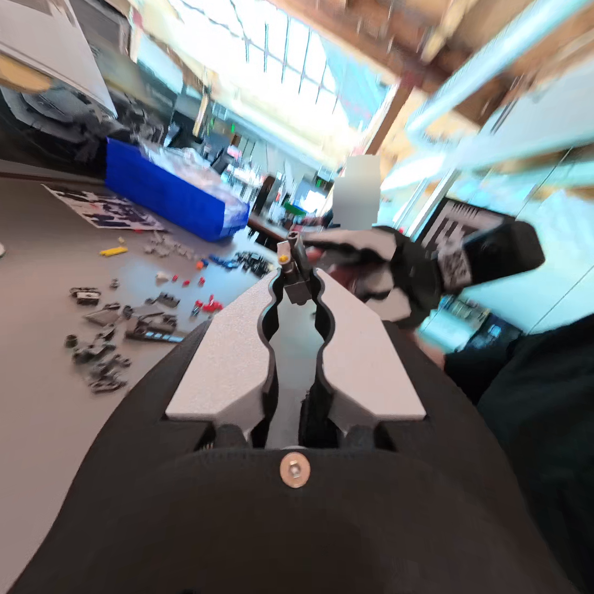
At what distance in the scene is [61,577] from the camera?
0.038 meters

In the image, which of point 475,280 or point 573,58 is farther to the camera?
point 573,58

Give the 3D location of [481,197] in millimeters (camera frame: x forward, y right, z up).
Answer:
(3702, 2741, 1477)

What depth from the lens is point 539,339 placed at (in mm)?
307

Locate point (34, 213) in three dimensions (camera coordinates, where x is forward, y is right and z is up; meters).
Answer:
(0.340, -0.358, 0.115)

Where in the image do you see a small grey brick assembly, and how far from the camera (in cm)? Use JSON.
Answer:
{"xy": [295, 266], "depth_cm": 13.7}

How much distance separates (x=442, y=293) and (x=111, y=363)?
1.016ft

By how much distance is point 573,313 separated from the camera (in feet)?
7.835

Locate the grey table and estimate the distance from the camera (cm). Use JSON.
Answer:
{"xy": [38, 321], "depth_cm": 20.6}

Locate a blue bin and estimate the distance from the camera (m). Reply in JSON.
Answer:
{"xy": [167, 192], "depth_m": 0.550}

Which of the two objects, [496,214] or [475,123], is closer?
[496,214]

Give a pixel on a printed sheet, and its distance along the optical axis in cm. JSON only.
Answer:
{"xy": [109, 208], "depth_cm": 47.0}

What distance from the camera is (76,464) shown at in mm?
142

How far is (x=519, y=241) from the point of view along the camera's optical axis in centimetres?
18.6

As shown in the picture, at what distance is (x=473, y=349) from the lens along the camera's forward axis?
408 mm

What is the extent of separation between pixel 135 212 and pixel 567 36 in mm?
4255

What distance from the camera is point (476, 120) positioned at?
3535mm

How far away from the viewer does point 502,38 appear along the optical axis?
6.311ft

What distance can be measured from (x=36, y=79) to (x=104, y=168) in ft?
1.420

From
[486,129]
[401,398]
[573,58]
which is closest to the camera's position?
[401,398]

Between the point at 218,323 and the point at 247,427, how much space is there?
38mm
